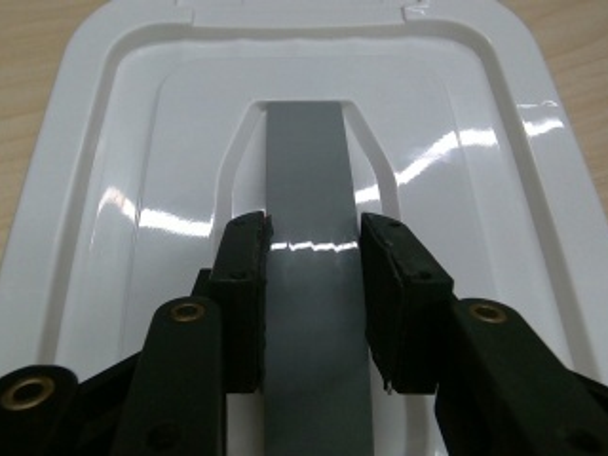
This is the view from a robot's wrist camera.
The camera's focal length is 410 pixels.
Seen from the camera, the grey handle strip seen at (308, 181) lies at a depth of 11 cm.
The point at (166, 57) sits 15 cm from the camera.
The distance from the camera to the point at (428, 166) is 13 cm.
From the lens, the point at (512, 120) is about 14 cm away.
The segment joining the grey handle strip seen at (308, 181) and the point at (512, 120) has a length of 8 cm.
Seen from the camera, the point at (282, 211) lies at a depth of 10 cm.
